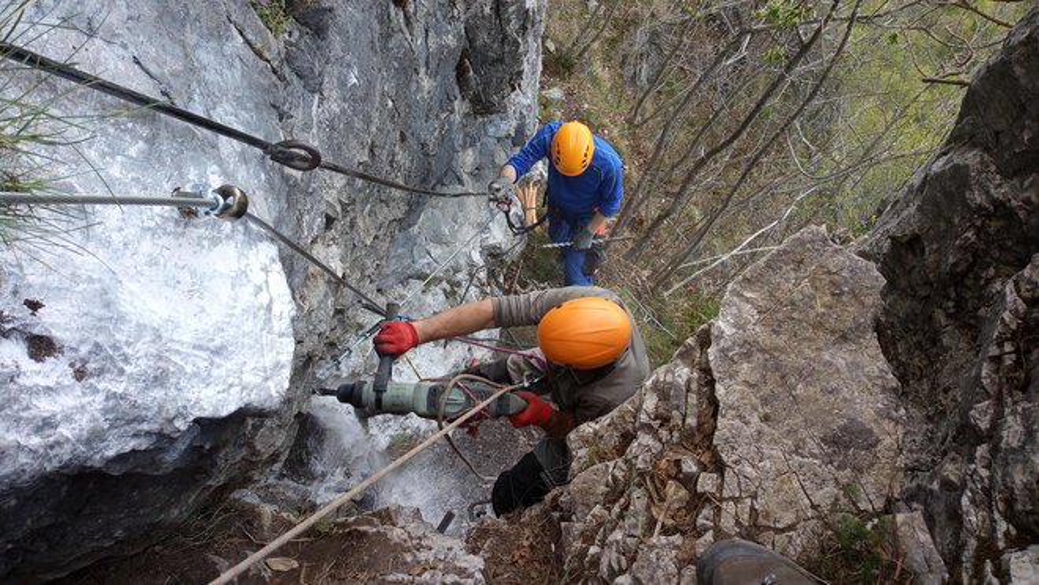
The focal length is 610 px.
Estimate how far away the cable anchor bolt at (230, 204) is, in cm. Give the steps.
Edges: (211, 208), (248, 208)
Real size ≈ 14.1 cm
Apparent size = 248 − 211 = 37 px
Distance = focal length × real size / apparent size = 610 × 14.1 / 37 = 232.5 cm
